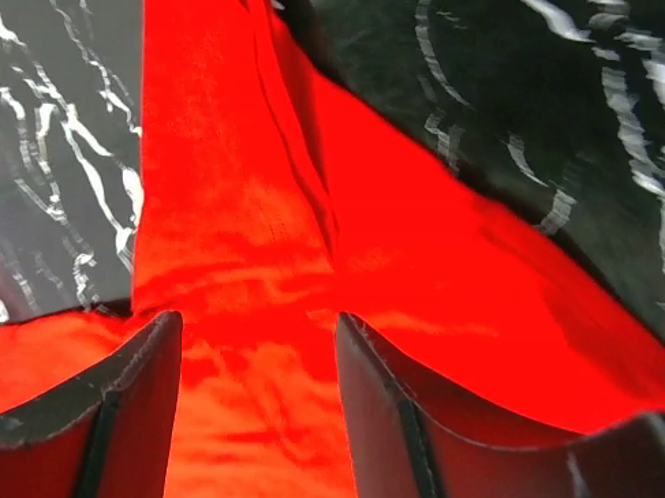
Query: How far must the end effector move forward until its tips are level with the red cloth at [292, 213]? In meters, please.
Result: about 0.065 m
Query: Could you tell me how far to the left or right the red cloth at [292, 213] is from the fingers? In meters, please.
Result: 0.013 m right
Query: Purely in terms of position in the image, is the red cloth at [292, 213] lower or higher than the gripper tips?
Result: higher
